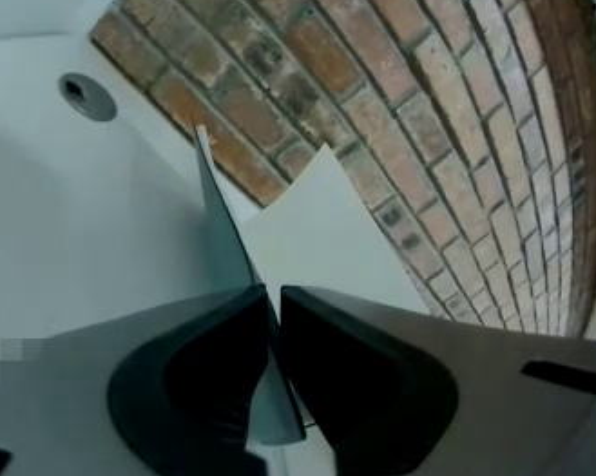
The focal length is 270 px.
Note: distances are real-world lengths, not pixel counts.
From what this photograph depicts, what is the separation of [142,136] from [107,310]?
193mm

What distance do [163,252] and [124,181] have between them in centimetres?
7.2

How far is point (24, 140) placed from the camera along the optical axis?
13.2 centimetres

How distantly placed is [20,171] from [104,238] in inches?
2.92

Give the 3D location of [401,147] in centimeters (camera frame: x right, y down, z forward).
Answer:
(15.7, -12.8, 38.2)

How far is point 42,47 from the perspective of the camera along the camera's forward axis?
0.523ft

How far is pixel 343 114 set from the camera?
33.9 cm

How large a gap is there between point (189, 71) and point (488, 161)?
1.644 feet

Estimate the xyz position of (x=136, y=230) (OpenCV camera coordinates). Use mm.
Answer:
(-128, -1, 201)

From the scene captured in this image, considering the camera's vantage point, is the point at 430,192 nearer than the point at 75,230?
No

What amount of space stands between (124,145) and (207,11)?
0.188 metres

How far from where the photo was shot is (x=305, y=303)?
0.320ft

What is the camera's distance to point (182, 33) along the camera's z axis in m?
0.246

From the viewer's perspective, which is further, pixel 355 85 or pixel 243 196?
pixel 243 196

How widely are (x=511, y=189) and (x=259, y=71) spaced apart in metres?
0.520

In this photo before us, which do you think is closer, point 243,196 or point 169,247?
point 169,247

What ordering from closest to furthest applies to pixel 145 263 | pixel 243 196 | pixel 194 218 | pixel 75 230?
pixel 75 230 < pixel 145 263 < pixel 194 218 < pixel 243 196

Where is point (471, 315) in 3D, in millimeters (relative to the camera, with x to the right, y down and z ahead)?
(487, 240, 742)

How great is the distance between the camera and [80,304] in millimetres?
138

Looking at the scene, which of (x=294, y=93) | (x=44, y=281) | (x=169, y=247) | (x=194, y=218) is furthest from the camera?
(x=294, y=93)

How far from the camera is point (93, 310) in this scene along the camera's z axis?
14.5 cm

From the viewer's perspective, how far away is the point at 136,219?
206 millimetres

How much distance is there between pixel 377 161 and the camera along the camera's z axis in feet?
1.287
